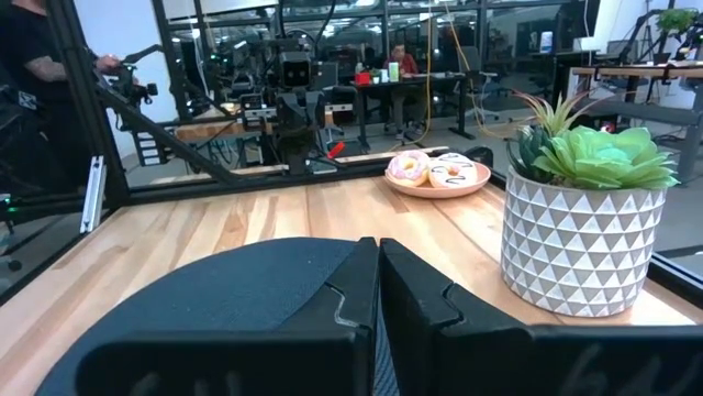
is pixel (449, 51) more distant from the lens than pixel (444, 278)
Answer:
yes
Pixel (472, 265) — depth? Answer in a sentence.
Answer:
It's 42.7cm away.
Which has the lower depth value, pixel (629, 113) or pixel (583, 304)? Answer in a sentence.
Answer:
Pixel (583, 304) is closer.
If you stretched a string from pixel (629, 113) straight to pixel (583, 304), how long would it be? Tell me briefly.
Answer:
Roughly 359.0cm.
Is the separation between pixel (95, 63) and the camera under 160cm?
Answer:
yes
Quick one: depth of pixel (374, 140)? Tell me briefly.
Answer:
Around 456.5cm.
What's the distance between pixel (444, 278) and pixel (95, 63)? Tell me briefly.
Answer:
roughly 78.4cm
how far is pixel (374, 140) from pixel (449, 51) in real life
Tell me briefly.
Answer:
About 144.8cm.
